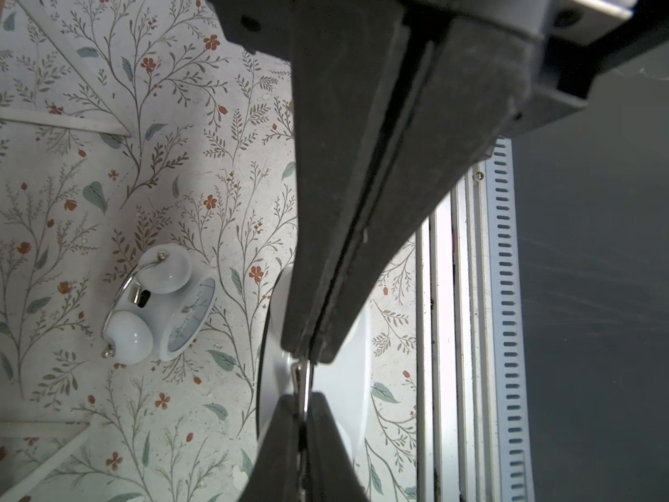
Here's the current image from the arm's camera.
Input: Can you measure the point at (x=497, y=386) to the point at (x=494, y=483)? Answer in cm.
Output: They're about 9.8 centimetres apart.
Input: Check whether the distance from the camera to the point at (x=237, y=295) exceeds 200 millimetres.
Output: yep
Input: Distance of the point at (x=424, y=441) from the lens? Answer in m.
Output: It's roughly 0.324 metres from the lens.
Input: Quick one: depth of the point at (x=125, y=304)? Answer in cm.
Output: Estimated at 18.7 centimetres.
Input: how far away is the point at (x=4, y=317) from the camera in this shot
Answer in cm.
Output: Estimated at 23.4 centimetres.
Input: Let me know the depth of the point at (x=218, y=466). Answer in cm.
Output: 26.8 centimetres or so.
